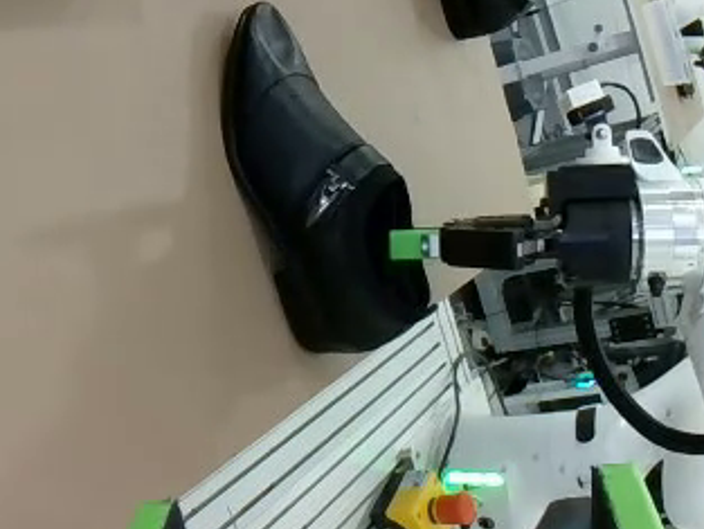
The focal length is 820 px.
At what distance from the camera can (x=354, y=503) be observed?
87.4 centimetres

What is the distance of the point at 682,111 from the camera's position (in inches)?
102.90

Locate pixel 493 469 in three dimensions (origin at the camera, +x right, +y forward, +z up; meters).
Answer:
(0.175, 0.983, -0.254)

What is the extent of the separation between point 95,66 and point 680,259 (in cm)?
41.8

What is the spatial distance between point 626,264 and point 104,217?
0.36m

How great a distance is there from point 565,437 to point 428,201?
0.34 m

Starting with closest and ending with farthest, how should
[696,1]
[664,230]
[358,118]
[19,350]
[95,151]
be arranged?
[19,350]
[95,151]
[664,230]
[358,118]
[696,1]

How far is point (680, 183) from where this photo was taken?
0.57 metres

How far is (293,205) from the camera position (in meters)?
0.57

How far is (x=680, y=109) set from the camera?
257.6 centimetres

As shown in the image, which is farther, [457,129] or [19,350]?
[457,129]

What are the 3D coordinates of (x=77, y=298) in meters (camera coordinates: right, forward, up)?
(-0.157, 0.450, -0.019)

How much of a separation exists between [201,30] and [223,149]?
93 mm

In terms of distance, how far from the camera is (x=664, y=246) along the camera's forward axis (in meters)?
0.55

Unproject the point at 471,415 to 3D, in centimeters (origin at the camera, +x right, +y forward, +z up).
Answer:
(16.6, 112.2, -21.1)

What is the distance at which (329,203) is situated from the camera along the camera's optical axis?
22.19 inches

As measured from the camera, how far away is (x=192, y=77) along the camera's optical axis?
0.57 meters

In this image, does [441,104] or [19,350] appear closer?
[19,350]

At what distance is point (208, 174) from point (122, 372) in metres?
0.16

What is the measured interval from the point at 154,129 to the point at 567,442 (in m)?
0.65

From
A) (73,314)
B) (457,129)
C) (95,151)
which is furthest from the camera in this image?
(457,129)

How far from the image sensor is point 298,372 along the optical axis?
61.3 centimetres

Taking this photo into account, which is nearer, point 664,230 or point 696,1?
point 664,230
